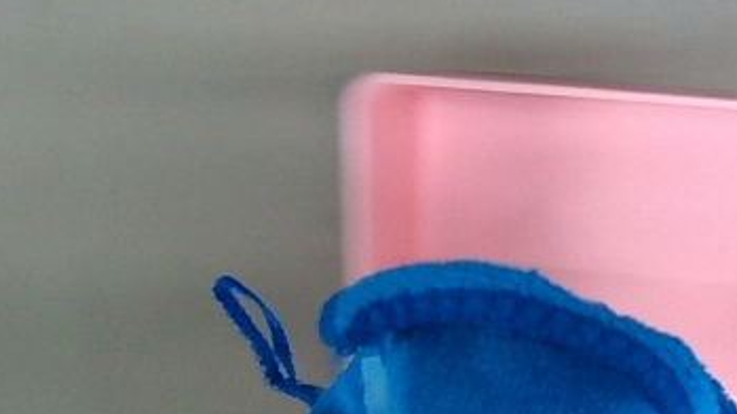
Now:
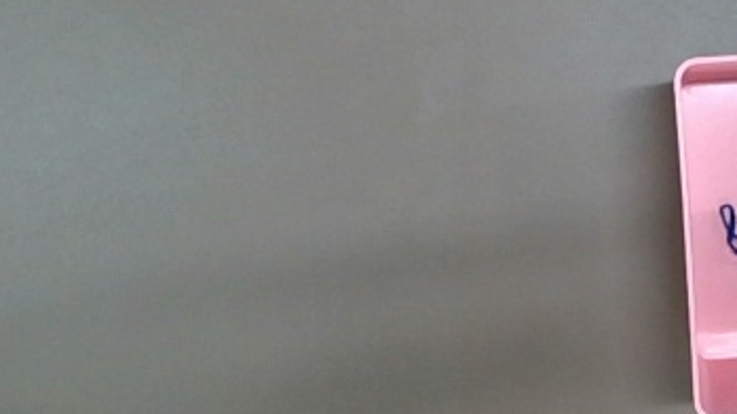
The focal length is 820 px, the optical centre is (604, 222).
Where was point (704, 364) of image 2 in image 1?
out of view
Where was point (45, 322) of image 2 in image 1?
out of view
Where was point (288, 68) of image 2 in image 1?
out of view
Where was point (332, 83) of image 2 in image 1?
out of view
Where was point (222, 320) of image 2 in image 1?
out of view
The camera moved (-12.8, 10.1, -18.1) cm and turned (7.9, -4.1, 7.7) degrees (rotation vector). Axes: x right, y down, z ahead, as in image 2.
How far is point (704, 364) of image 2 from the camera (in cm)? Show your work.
Same point in image 1: out of view, so can't triangulate
Depth by eye ≈ 64.0 cm
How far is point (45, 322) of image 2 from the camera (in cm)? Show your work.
Same point in image 1: out of view, so can't triangulate
Depth by eye ≈ 66.1 cm
